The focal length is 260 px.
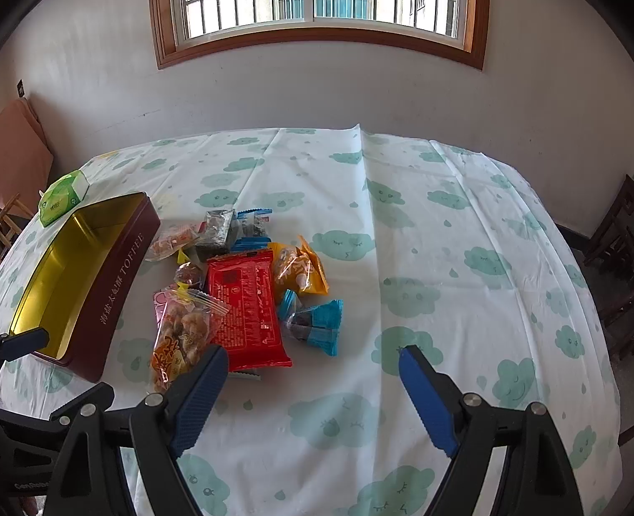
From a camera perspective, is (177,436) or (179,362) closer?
(177,436)

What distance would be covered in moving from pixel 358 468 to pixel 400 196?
32.3cm

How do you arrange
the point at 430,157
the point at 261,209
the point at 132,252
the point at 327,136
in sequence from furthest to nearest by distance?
the point at 327,136 > the point at 430,157 > the point at 261,209 > the point at 132,252

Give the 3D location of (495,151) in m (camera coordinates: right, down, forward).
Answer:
(0.917, -0.567, 1.002)

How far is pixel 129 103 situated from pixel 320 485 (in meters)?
1.776

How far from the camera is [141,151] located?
0.512m

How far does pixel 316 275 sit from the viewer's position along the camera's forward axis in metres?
0.209

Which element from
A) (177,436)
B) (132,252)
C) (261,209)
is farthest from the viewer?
(261,209)

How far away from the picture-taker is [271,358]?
0.554 ft

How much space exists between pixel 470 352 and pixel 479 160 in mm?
464

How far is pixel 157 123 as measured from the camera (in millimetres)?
1108

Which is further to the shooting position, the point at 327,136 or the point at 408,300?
the point at 327,136

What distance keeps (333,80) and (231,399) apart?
1.182 metres

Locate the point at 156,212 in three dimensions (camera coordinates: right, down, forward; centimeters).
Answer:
(-21.8, -6.6, 29.7)

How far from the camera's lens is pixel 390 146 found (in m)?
0.459

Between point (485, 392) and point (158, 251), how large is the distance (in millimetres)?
319

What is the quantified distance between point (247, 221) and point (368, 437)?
0.234 metres

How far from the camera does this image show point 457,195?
1.154ft

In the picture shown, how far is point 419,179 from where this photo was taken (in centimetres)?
37.4

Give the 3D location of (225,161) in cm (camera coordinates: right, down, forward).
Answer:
(-16.2, -17.4, 41.6)

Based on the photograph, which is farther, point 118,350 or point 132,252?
point 132,252

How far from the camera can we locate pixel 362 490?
0.390 ft

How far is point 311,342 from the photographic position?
0.186 metres
